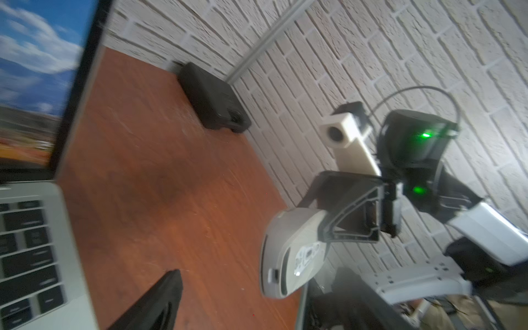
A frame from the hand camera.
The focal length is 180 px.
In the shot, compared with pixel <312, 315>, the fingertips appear higher.
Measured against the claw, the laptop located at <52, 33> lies left.
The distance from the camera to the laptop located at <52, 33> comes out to 14.2 centimeters.
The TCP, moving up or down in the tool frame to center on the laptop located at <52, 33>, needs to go 11.2 centimeters up.
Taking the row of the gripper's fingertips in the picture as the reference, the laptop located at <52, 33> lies above it.
